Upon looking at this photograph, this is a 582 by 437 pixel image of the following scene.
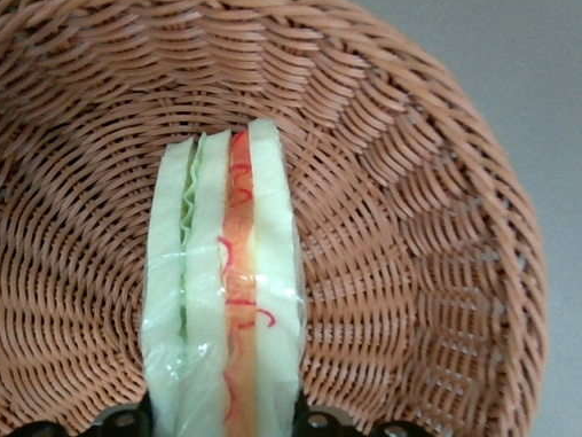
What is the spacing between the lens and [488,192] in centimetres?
16.9

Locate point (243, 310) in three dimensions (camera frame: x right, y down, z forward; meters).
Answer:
(-0.015, 0.028, 0.135)

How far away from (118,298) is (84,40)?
115mm

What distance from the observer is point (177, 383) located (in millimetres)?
126

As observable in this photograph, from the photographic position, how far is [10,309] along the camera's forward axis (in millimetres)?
208

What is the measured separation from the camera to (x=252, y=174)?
16.0cm

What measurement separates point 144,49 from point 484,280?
165mm

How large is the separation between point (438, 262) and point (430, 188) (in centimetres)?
3.6

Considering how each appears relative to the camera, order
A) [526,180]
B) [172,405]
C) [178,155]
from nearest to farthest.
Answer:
1. [172,405]
2. [178,155]
3. [526,180]

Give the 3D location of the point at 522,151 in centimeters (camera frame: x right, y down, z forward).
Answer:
(11.3, -3.2, 22.6)

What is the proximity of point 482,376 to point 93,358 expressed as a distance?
181mm

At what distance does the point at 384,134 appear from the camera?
7.36 inches

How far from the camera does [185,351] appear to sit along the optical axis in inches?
5.10

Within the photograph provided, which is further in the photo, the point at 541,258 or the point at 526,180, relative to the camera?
the point at 526,180

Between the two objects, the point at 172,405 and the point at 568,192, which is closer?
the point at 172,405

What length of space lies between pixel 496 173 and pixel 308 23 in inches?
3.42

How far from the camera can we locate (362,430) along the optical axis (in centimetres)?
22.3

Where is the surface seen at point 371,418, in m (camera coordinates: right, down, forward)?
(0.041, 0.101, 0.223)

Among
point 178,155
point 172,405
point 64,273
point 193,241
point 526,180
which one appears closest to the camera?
point 172,405

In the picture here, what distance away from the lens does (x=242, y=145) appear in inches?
6.73

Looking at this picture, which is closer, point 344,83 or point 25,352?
point 344,83

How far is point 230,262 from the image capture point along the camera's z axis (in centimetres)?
14.0

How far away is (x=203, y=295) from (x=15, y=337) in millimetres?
136
